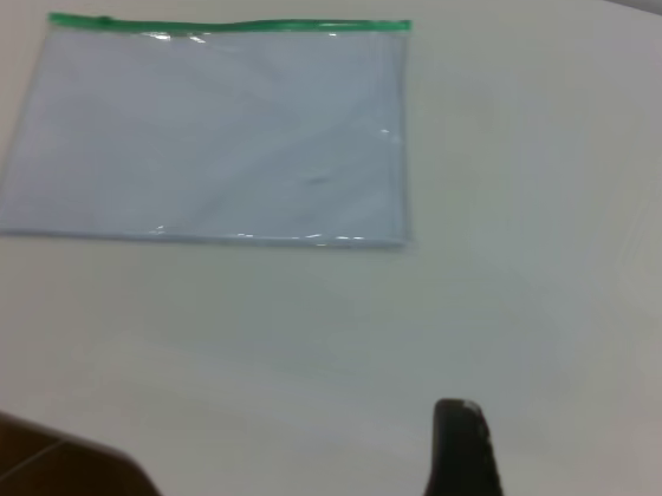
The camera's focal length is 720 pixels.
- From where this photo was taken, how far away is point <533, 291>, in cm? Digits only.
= 53.5
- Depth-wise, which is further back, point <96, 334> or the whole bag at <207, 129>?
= whole bag at <207, 129>
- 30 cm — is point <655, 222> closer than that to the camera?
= Nope.
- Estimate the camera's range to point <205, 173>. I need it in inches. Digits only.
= 22.6
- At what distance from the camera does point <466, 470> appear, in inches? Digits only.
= 3.9
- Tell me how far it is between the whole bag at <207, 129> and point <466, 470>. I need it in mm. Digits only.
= 528
